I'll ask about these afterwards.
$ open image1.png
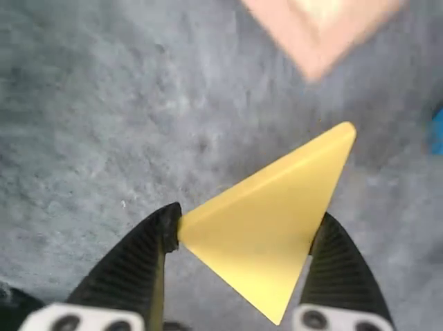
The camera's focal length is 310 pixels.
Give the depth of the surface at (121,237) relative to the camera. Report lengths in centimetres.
16.7 cm
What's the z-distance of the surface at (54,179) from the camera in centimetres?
14.9 cm
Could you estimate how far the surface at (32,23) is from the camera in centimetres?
11.4 cm
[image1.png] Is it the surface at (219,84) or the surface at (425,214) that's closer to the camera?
the surface at (219,84)
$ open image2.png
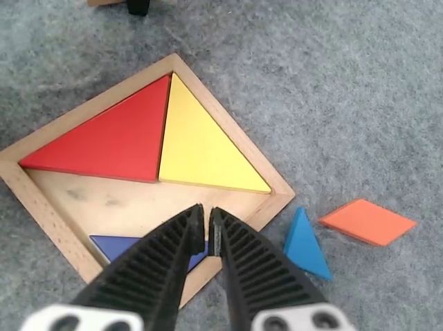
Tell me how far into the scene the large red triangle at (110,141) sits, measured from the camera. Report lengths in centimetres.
17.3 cm
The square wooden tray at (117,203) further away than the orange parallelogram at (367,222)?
no
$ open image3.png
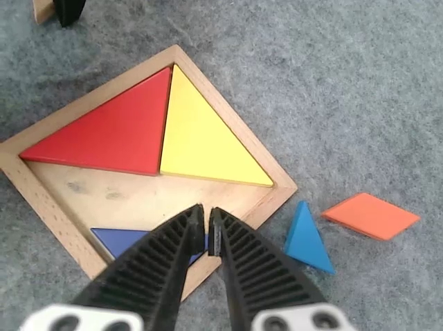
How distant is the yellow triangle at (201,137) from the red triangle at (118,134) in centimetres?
4.7 cm
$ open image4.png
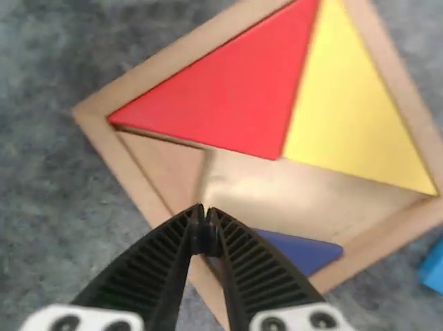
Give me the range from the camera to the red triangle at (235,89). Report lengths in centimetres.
12.0 cm
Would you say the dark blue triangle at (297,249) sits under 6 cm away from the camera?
no
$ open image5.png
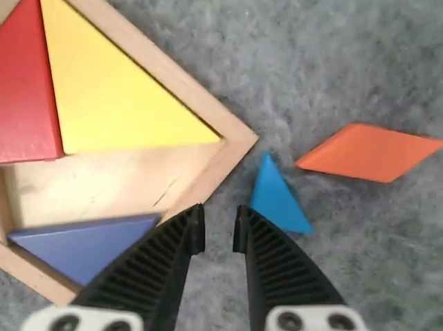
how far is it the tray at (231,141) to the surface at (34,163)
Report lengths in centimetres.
9.0 cm
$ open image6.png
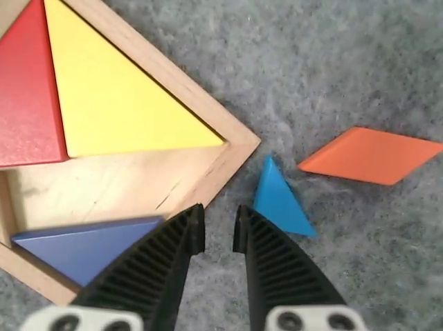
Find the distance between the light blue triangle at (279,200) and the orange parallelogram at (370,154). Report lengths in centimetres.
4.9 cm
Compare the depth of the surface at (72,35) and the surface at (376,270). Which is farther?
the surface at (376,270)
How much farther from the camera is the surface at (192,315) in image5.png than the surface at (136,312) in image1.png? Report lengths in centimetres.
8.7 cm
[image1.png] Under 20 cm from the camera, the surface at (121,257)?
yes
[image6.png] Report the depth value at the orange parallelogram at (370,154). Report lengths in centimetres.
15.0 cm
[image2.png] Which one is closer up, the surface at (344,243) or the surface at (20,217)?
the surface at (20,217)
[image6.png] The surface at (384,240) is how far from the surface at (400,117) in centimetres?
6.5 cm
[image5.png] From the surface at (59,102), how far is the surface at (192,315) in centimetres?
12.2 cm
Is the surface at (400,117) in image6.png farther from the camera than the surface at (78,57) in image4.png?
yes
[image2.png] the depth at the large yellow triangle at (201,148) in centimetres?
18.7 cm
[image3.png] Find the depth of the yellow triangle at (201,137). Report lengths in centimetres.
18.6 cm
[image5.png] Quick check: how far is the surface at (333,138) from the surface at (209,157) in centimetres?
6.0 cm
